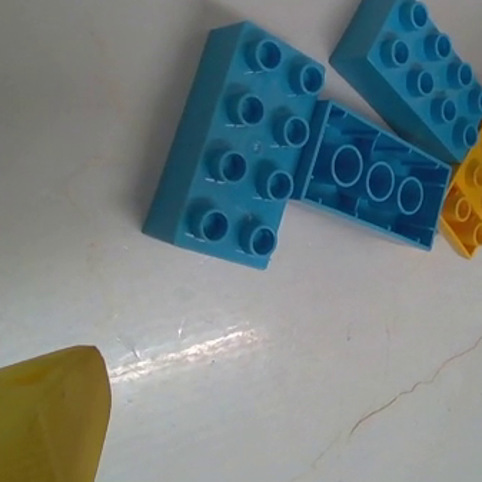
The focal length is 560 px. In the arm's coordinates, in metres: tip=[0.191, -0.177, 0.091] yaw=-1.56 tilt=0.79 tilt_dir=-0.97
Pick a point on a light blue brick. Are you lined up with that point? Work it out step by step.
Light blue brick: at (226, 183)
Where the gripper would land if it went straight down: (117, 287)
Gap right in the image ≈ 0.023 m
Gap up in the image ≈ 0.028 m
Image right, in the arm's axes = (cos(yaw), sin(yaw)) = (cos(-1.56), sin(-1.56)) = (0.011, -1.000)
Image up, in the arm's axes = (-sin(yaw), cos(yaw)) = (1.000, 0.011)
Move = gap right × image right + gap up × image up = 0.023 × (0.011, -1.000) + 0.028 × (1.000, 0.011) = (0.028, -0.023) m
Goal = tip + move = (0.191, -0.177) + (0.028, -0.023) = (0.219, -0.200) m
Distance to move = √(0.028² + (-0.023)²) = 0.036 m
Lined up (within 0.02 m)? 0.036 ≥ 0.02, so no
